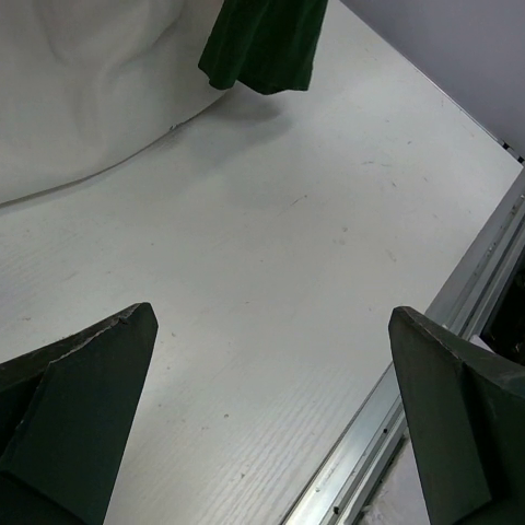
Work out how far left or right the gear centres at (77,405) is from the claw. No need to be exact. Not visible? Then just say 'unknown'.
unknown
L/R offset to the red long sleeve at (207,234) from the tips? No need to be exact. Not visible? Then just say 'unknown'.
unknown
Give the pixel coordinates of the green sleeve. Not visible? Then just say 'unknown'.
(261,44)
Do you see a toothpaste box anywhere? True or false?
False
